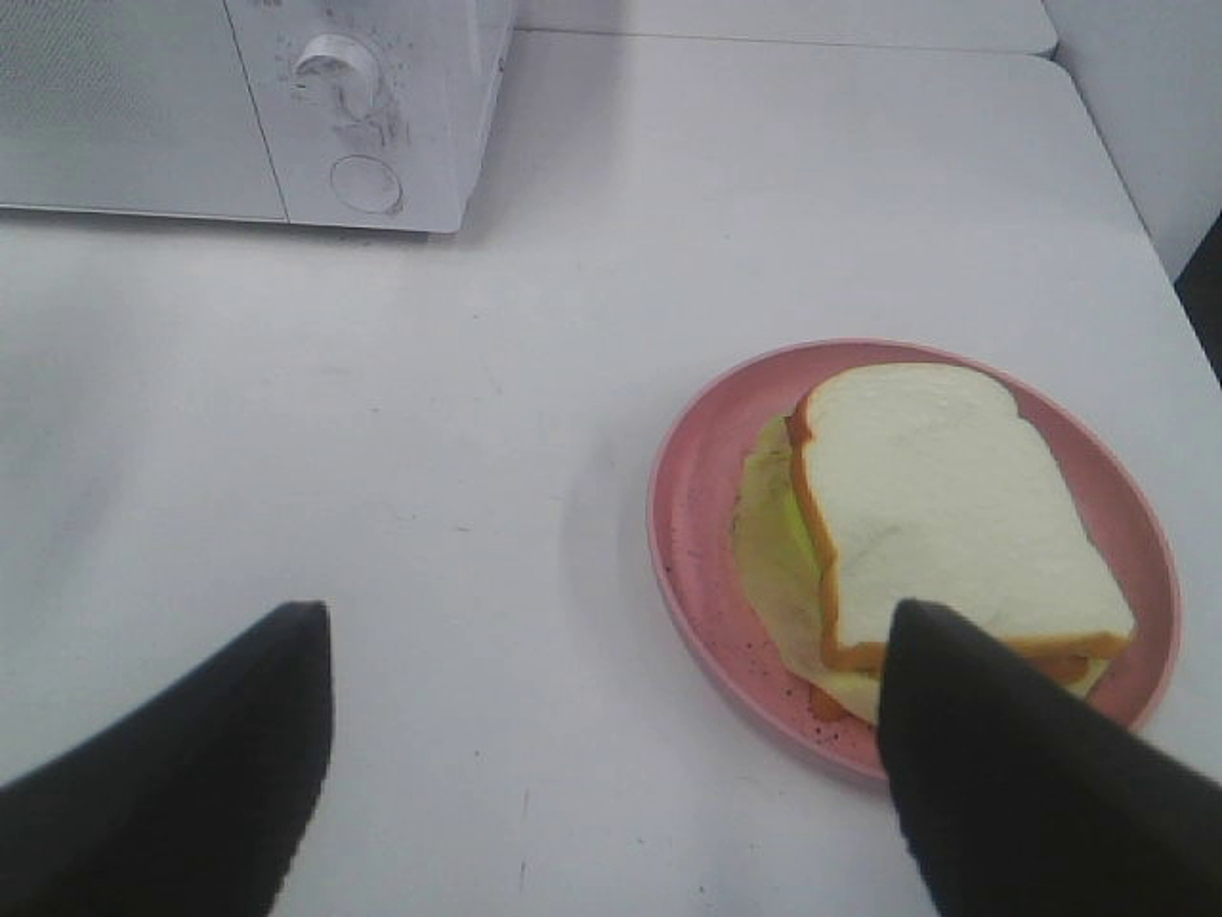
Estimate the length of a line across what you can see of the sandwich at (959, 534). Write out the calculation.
Physical span: about 12.8 cm
Edges: (767, 631), (1065, 482)
Span in pixels = sqrt((1065 - 767)^2 + (631 - 482)^2) = 333 px
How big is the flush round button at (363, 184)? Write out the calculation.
Physical span: about 3.6 cm
Edges: (331, 184), (400, 184)
Span in pixels = 400 - 331 = 69 px
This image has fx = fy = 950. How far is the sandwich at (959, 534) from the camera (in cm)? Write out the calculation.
Distance = focal length * physical span / span in pixels = 950 * 12.8 / 333 = 36.5 cm
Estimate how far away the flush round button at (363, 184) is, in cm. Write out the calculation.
Distance = focal length * physical span / span in pixels = 950 * 3.6 / 69 = 49.6 cm
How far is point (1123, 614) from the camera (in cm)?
33.8
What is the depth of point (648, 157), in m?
0.593
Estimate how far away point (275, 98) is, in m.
0.457
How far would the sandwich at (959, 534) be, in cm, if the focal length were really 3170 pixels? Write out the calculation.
Distance = focal length * physical span / span in pixels = 3170 * 12.8 / 333 = 121.8 cm
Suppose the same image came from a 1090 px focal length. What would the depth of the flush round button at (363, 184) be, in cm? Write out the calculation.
Distance = focal length * physical span / span in pixels = 1090 * 3.6 / 69 = 56.9 cm
